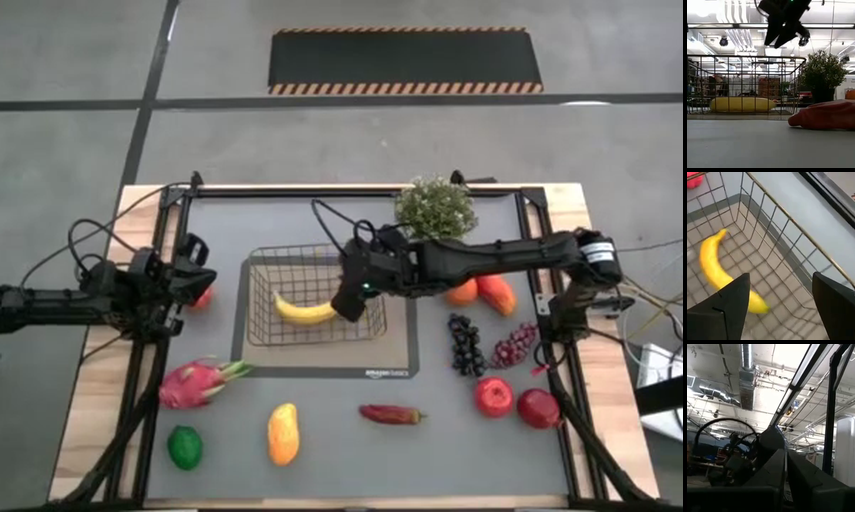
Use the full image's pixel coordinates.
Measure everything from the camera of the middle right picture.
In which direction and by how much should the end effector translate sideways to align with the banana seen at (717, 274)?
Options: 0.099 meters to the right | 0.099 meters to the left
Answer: 0.099 meters to the left
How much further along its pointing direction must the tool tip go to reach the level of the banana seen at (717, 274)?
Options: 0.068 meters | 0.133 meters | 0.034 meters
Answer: 0.133 meters
